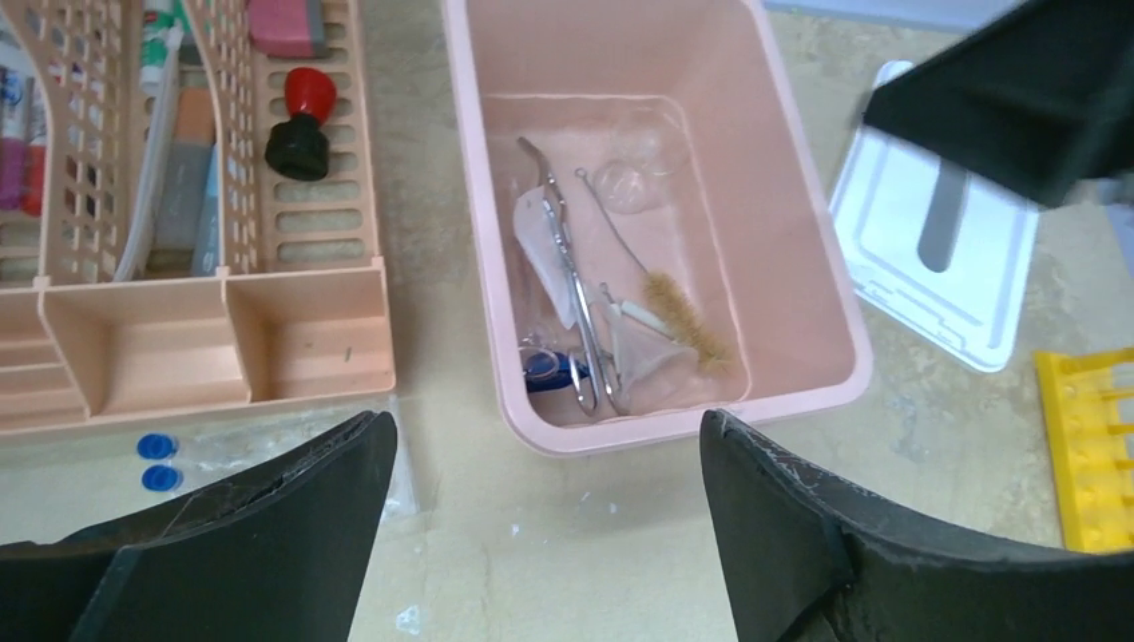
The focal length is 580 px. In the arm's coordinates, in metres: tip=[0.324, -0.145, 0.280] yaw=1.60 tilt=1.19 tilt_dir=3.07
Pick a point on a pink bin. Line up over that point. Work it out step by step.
Pink bin: pixel (560, 63)
Where the gripper would land: (467, 490)
Gap right in the image ~ 0.040 m
Gap up in the image ~ 0.292 m
Image right, in the arm's axes = (cos(yaw), sin(yaw)) = (cos(1.60), sin(1.60)) = (-0.029, 1.000)
Image up, in the arm's axes = (-sin(yaw), cos(yaw)) = (-1.000, -0.029)
Move = gap right * image right + gap up * image up = 0.040 * (-0.029, 1.000) + 0.292 * (-1.000, -0.029) = (-0.293, 0.032) m
Goal = tip + move = (0.324, -0.145) + (-0.293, 0.032) = (0.031, -0.113) m
Length of the move = sqrt((-0.293)**2 + 0.032**2) = 0.295 m
Lined up to begin with (within 0.02 m)? 0.295 >= 0.02, so no
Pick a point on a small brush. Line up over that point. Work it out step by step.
Small brush: pixel (667, 301)
Where the gripper would land: (467, 490)
Gap right in the image ~ 0.136 m
Gap up in the image ~ 0.137 m
Image right, in the arm's axes = (cos(yaw), sin(yaw)) = (cos(1.60), sin(1.60)) = (-0.029, 1.000)
Image up, in the arm's axes = (-sin(yaw), cos(yaw)) = (-1.000, -0.029)
Move = gap right * image right + gap up * image up = 0.136 * (-0.029, 1.000) + 0.137 * (-1.000, -0.029) = (-0.141, 0.132) m
Goal = tip + move = (0.324, -0.145) + (-0.141, 0.132) = (0.183, -0.013) m
Length of the move = sqrt((-0.141)**2 + 0.132**2) = 0.193 m
Lined up to begin with (within 0.02 m)? 0.193 >= 0.02, so no
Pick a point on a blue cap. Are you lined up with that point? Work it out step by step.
Blue cap: pixel (155, 444)
Where the gripper would land: (467, 490)
Gap right in the image ~ -0.160 m
Gap up in the image ~ 0.013 m
Image right, in the arm's axes = (cos(yaw), sin(yaw)) = (cos(1.60), sin(1.60)) = (-0.029, 1.000)
Image up, in the arm's axes = (-sin(yaw), cos(yaw)) = (-1.000, -0.029)
Move = gap right * image right + gap up * image up = -0.160 * (-0.029, 1.000) + 0.013 * (-1.000, -0.029) = (-0.008, -0.160) m
Goal = tip + move = (0.324, -0.145) + (-0.008, -0.160) = (0.316, -0.305) m
Length of the move = sqrt((-0.008)**2 + (-0.160)**2) = 0.160 m
Lined up (within 0.02 m)? 0.160 >= 0.02, so no
